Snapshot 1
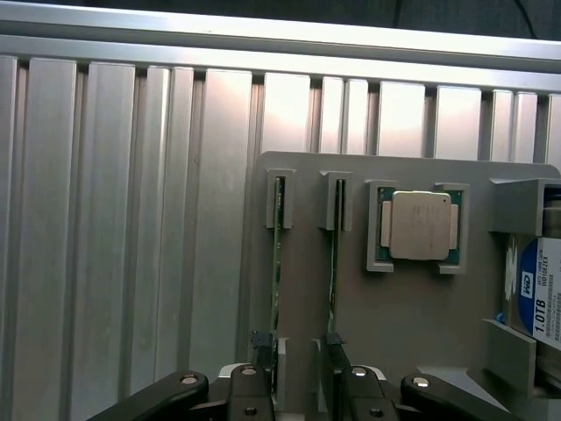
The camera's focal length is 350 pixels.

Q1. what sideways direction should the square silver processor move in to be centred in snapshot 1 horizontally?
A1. left

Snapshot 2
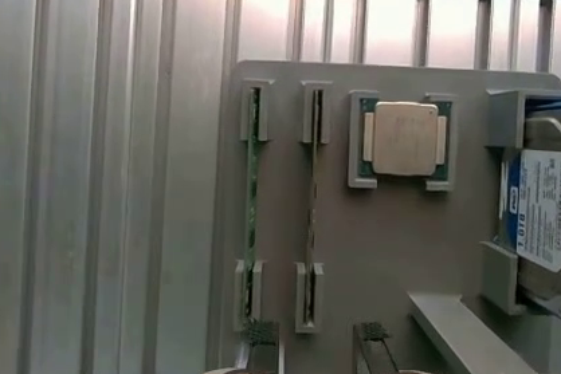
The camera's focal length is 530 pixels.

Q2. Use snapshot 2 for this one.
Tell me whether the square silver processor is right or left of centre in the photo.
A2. right

